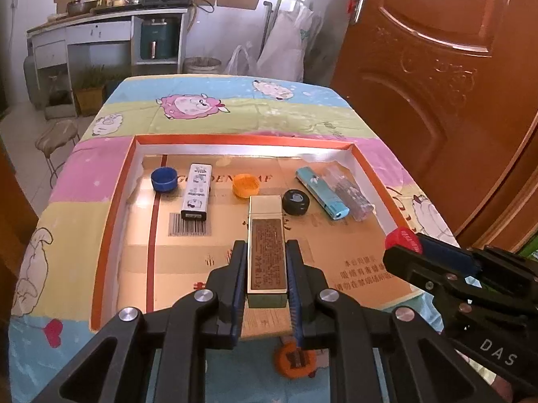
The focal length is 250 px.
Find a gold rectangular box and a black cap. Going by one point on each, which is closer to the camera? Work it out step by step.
Gold rectangular box: pixel (266, 249), depth ≈ 11.2 cm
Black cap: pixel (295, 202), depth ≈ 25.9 cm
Compare the depths: 11.2 < 25.9
Answer: gold rectangular box
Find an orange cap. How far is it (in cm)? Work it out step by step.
Location: (246, 185)
Edges: (232, 186), (259, 186)
Size in pixels = 259 - 232 = 27 px
Physical size ≈ 3.0 cm
Depth = focal length · physical size / size in pixels = 250 · 3.0 / 27 = 27.8 cm
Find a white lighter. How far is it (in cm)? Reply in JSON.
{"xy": [197, 192], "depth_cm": 24.2}
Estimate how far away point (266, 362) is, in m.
0.151
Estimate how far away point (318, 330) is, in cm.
6.8
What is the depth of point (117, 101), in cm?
39.0
